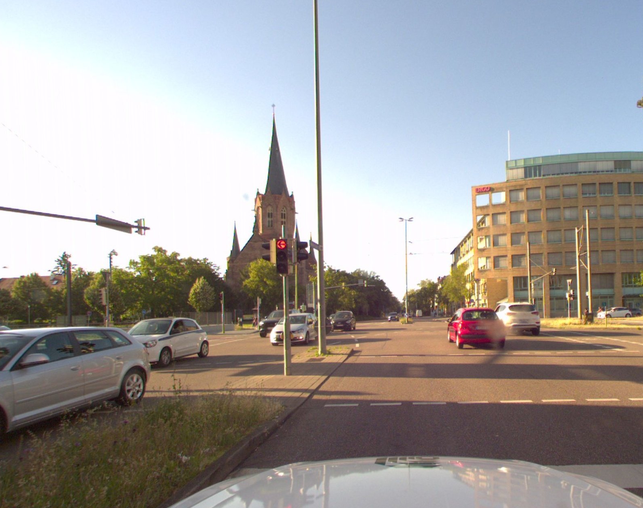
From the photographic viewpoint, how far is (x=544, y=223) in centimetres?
5748

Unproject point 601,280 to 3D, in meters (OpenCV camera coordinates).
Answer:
(43.40, 3.64, 53.83)

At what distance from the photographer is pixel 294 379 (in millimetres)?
8596

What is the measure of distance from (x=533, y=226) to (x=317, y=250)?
56107mm

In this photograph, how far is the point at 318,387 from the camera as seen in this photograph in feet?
24.9

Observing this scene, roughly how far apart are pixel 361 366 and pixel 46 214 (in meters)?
15.3

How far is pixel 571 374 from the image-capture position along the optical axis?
7306mm

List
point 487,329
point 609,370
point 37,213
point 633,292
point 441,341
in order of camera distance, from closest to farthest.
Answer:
point 609,370, point 487,329, point 441,341, point 37,213, point 633,292

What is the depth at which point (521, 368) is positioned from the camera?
8418 millimetres

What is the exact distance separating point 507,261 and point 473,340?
176ft

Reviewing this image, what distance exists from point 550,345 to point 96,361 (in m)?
13.4

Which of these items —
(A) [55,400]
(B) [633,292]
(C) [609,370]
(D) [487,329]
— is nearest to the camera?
(A) [55,400]

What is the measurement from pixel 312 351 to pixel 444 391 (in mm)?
7660

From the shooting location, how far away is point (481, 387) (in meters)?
6.59

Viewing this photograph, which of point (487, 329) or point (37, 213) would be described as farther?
point (37, 213)

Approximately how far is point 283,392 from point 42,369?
11.1 ft

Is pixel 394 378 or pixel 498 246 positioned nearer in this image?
pixel 394 378

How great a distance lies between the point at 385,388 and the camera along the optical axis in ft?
23.7

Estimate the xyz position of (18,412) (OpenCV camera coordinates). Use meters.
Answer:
(-3.66, 1.98, 5.53)

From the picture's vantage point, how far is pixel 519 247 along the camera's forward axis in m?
58.7

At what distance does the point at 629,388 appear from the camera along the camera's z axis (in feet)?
19.1

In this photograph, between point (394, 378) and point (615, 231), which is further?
point (615, 231)

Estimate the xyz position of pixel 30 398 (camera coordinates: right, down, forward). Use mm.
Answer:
(-3631, 1877, 5716)
